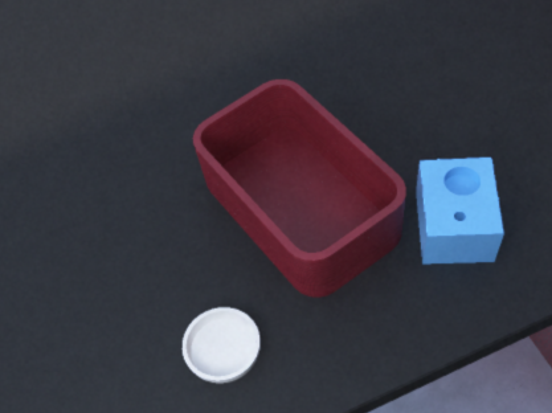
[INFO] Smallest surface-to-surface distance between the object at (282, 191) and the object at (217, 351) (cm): 5.6
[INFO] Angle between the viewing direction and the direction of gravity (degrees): 35
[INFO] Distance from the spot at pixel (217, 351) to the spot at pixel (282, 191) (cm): 19.2
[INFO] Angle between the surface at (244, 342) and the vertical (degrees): 90
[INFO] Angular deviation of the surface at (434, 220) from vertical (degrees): 90
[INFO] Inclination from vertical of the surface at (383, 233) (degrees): 0
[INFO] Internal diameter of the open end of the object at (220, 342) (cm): 6.6
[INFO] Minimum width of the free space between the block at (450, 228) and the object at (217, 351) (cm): 17.4
